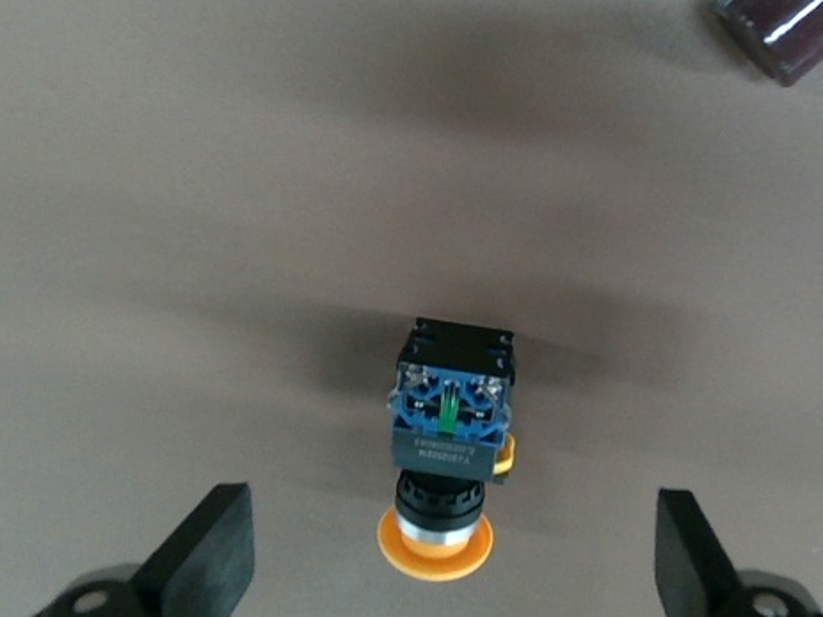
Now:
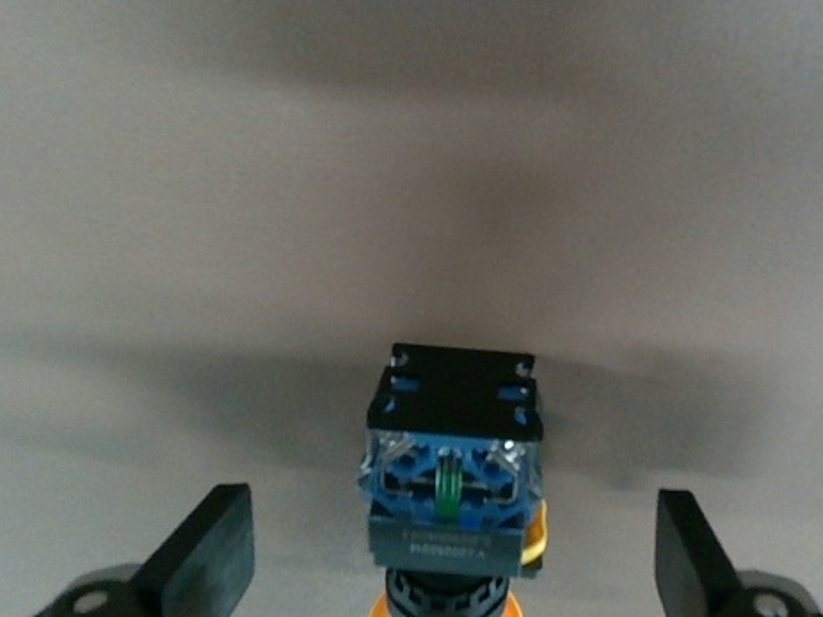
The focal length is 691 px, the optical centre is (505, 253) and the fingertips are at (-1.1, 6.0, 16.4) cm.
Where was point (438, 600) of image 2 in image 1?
[434, 497]
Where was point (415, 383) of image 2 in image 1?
[430, 340]
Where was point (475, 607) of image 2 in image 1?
[459, 505]
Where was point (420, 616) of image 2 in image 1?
[420, 508]
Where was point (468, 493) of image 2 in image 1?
[462, 414]
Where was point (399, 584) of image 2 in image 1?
[406, 486]
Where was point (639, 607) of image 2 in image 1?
[576, 539]
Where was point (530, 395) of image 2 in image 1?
[508, 354]
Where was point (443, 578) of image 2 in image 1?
[439, 480]
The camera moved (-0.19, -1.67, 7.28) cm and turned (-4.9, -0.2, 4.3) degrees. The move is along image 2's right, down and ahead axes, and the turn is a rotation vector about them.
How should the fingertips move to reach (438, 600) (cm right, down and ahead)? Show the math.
In image 1: (434, 497)
Lens distortion: small
Corrected for the turn = (434, 497) rotated by (4.9, 0.2, -4.3) degrees = (454, 437)
Shift in y = 437 − 600 = -163 px
Pixels from centre = 437 − 253 = 184 px
Depth = (focal length × move down − pixels from centre × move ahead) / shift = (691 × (-1.67) − 184 × 7.28) / (-163) = (-1153.97 − 1339.52) / (-163) = -2493.49 / (-163) = 15.3 cm
Right of the camera = (x − centre x) × depth / focal length = (438 − 505) × 15.3 / 691 = -1.5 cm
Down from the camera = (y − centre y) × depth / focal length = (600 − 253) × 15.3 / 691 = 7.7 cm
Offset = (right, down, depth) − fingertips = (-1.5, 7.7, 15.3) − (-1.1, 6.0, 16.4) = (-0.4, 1.7, -1.1) cm
Would closing now pinch that exact spot? maybe
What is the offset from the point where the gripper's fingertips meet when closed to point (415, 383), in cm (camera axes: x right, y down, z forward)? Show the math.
In image 1: (430, 340)
Lens distortion: small
Corrected for the turn = (430, 340) rotated by (4.9, 0.2, -4.3) degrees = (437, 286)
Shift in y = 286 − 383 = -97 px
Pixels from centre = 286 − 253 = 33 px
Depth = (focal length × move down − pixels from centre × move ahead) / shift = (691 × (-1.67) − 33 × 7.28) / (-97) = (-1153.97 − 240.24) / (-97) = -1394.21 / (-97) = 14.4 cm
Right of the camera = (x − centre x) × depth / focal length = (415 − 505) × 14.4 / 691 = -1.9 cm
Down from the camera = (y − centre y) × depth / focal length = (383 − 253) × 14.4 / 691 = 2.7 cm
Offset = (right, down, depth) − fingertips = (-1.9, 2.7, 14.4) − (-1.1, 6.0, 16.4) = (-0.8, -3.3, -2.0) cm
Would closing now pinch that exact spot? no
